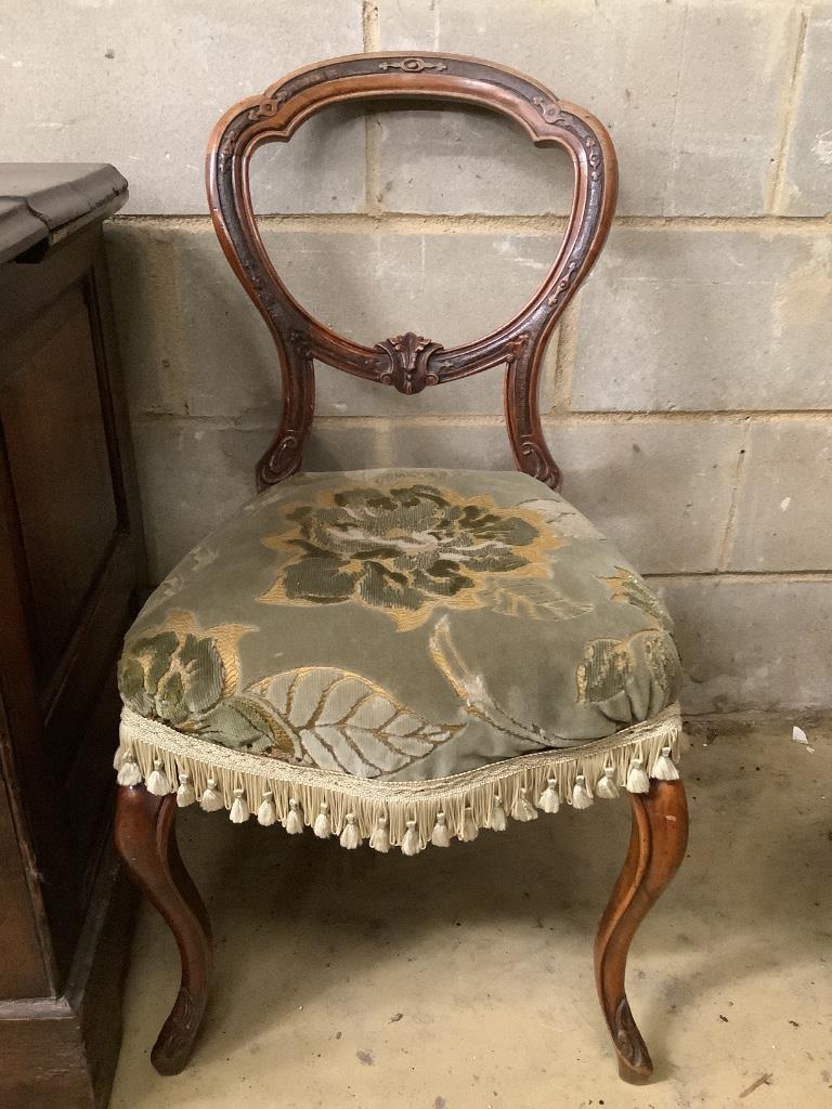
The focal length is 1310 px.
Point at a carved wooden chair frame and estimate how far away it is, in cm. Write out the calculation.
Position in the image: (411, 378)
Endpoints: (411, 60), (620, 1069)
Apparent span = sqrt((620 - 411)**2 + (1069 - 60)**2) = 1030 px
Physical span ~ 101.6 cm
Distance = focal length * physical span / apparent span = 1310 * 101.6 / 1030 = 129.2 cm
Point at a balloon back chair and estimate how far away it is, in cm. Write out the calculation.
Position in the image: (403, 597)
Endpoints: (178, 1070), (426, 53)
Apparent span = sqrt((426 - 178)**2 + (1070 - 53)**2) = 1047 px
Physical span ~ 86.8 cm
Distance = focal length * physical span / apparent span = 1310 * 86.8 / 1047 = 108.6 cm
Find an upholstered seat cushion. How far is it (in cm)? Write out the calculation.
Position in the image: (403, 629)
Endpoints: (128, 638), (668, 620)
Apparent span = sqrt((668 - 128)**2 + (638 - 620)**2) = 540 px
Physical span ~ 43.9 cm
Distance = focal length * physical span / apparent span = 1310 * 43.9 / 540 = 106.5 cm
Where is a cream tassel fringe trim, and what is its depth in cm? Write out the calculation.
Position in the image: (395, 801)
Endpoints: (120, 784), (675, 780)
Apparent span = sqrt((675 - 120)**2 + (784 - 780)**2) = 555 px
Physical span ~ 45.2 cm
Distance = focal length * physical span / apparent span = 1310 * 45.2 / 555 = 106.7 cm
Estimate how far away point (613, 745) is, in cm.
107.6
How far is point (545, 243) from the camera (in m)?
1.443
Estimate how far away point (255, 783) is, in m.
1.064
